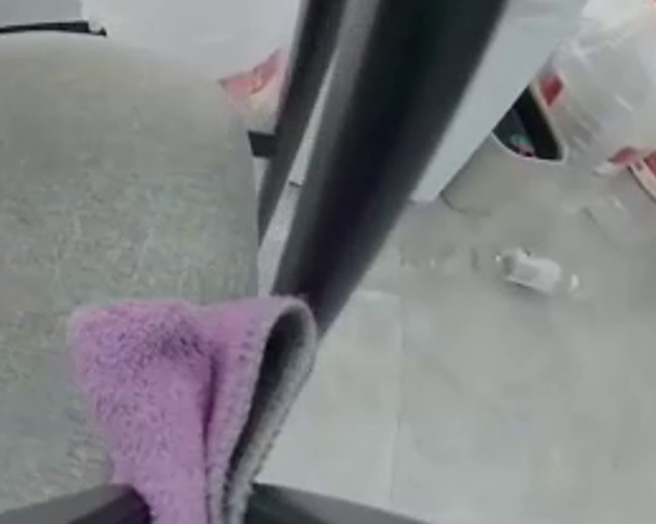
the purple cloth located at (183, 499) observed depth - 3.1 inches
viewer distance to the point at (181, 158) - 7.4 inches
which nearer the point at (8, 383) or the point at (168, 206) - the point at (8, 383)
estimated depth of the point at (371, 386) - 23.8 inches
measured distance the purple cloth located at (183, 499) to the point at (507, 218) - 34.7 inches
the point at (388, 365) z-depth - 24.7 inches
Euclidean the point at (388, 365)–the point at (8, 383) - 22.6 inches
